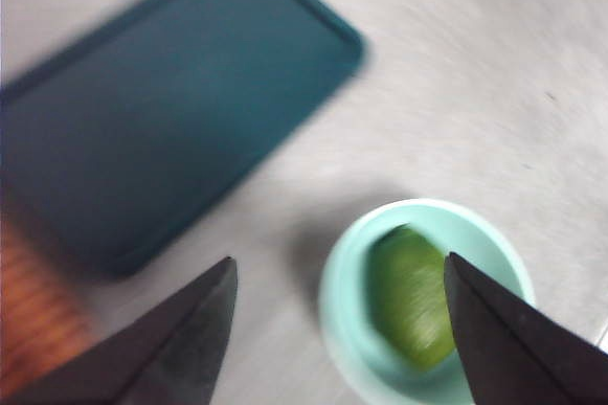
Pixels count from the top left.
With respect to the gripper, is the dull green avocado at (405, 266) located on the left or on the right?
right
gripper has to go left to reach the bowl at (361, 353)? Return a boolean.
False
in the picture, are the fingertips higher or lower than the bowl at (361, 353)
Higher
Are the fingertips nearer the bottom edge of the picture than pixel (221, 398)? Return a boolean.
False
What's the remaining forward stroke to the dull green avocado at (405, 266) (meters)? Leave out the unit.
0.134
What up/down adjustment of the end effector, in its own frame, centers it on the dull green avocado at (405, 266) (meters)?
down 0.089
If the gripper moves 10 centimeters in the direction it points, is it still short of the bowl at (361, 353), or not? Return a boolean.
True
